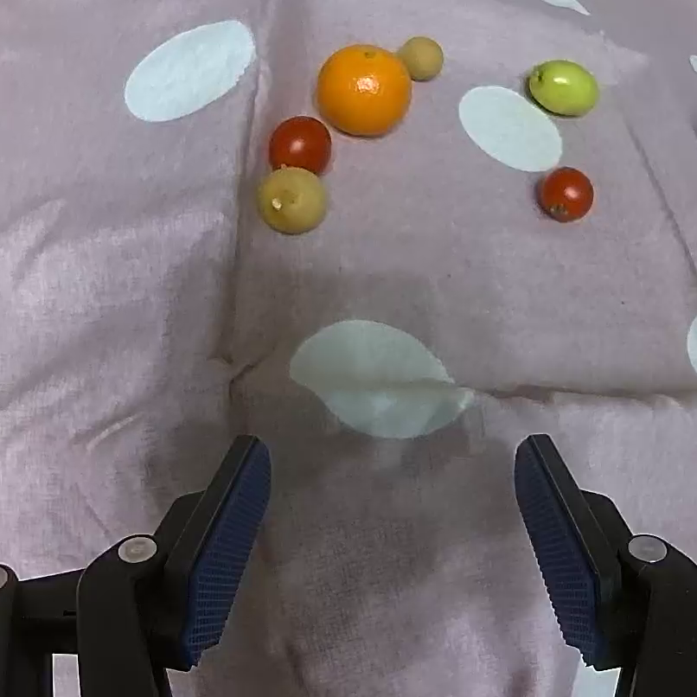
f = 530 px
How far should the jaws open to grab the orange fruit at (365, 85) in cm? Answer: About 4.5 cm.
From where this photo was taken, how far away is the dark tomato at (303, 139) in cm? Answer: About 21.5 cm.
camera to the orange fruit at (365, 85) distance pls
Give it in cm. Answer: About 22.9 cm.
